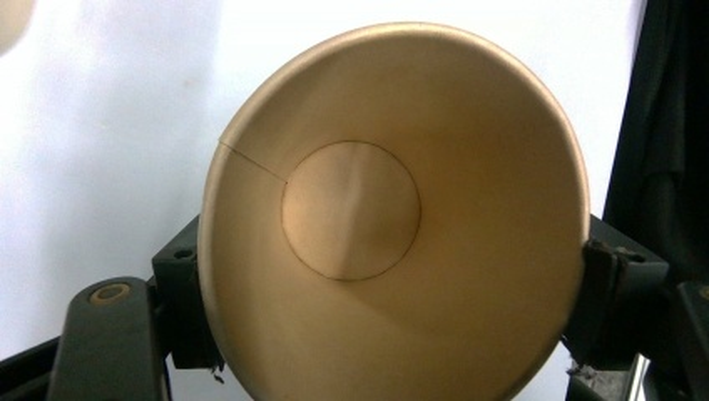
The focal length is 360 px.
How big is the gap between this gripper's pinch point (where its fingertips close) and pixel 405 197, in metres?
0.02

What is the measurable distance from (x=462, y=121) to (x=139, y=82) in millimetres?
134

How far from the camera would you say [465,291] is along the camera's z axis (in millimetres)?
88

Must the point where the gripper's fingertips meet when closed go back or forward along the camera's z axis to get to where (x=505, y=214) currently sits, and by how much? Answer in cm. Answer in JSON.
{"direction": "back", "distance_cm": 3.3}

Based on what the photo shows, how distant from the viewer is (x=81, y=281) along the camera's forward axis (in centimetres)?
14.5

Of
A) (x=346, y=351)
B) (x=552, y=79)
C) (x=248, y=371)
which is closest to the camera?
(x=248, y=371)

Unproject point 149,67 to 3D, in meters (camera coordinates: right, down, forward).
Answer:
(-0.084, -0.055, 0.148)

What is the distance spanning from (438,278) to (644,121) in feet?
0.55

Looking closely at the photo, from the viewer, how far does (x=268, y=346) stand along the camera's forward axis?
0.07 m

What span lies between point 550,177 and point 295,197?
8.3 cm

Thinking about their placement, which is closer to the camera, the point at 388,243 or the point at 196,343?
the point at 196,343

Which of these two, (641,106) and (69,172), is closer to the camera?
(69,172)

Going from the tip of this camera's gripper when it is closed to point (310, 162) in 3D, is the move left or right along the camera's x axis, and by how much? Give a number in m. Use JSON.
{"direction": "left", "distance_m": 0.025}

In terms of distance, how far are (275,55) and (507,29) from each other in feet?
0.38

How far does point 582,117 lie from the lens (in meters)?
0.19

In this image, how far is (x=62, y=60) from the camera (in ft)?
0.47

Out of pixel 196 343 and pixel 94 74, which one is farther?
pixel 94 74

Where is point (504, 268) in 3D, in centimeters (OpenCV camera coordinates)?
(3.3, 1.5, 8.0)

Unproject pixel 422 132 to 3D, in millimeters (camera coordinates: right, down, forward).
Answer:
(18, -18, 96)

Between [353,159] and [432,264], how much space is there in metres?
0.04

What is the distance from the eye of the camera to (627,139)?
0.626ft

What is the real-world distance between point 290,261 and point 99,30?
124 mm

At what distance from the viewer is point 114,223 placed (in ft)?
0.48

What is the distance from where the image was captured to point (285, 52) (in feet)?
0.52

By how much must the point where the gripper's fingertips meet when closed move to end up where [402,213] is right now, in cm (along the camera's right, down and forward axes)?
(0.8, -0.3, 1.9)

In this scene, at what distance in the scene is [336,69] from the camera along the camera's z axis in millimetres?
61

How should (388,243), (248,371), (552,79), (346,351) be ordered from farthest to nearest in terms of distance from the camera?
(552,79)
(388,243)
(346,351)
(248,371)
